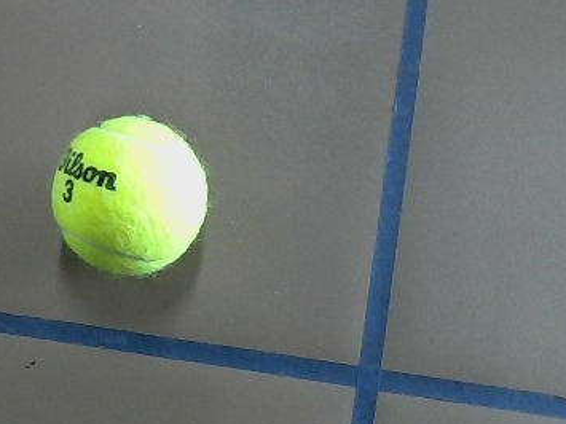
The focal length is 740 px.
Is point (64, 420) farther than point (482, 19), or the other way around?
point (482, 19)

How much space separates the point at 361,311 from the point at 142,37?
0.572ft

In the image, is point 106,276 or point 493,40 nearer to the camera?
point 106,276

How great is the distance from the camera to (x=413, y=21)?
1.257 ft

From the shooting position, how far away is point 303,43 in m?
0.379

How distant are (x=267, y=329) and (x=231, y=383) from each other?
0.031 meters

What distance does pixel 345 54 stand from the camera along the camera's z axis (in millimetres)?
378

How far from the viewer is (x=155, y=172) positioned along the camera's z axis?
0.971ft

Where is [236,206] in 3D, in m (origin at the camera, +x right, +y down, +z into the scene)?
(-0.023, -0.003, 0.360)

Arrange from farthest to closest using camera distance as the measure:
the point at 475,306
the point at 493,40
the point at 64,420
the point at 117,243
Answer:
the point at 493,40
the point at 475,306
the point at 64,420
the point at 117,243

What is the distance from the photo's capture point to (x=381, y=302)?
0.354 m

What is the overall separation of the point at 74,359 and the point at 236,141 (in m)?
0.133

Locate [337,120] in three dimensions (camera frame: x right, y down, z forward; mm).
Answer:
(26, -44, 371)

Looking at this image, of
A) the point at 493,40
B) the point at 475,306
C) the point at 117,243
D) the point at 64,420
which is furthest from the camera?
the point at 493,40

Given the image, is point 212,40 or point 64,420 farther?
point 212,40

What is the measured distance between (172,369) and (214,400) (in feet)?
0.081

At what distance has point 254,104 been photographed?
37.1 cm

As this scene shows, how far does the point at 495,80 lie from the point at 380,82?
0.055 meters

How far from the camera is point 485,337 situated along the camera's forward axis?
354 mm

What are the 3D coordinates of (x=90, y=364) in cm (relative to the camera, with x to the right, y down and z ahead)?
(-9.2, 7.3, 34.1)

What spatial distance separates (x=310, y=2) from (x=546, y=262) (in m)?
0.171

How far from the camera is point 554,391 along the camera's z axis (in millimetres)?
351

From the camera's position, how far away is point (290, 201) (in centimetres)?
36.1
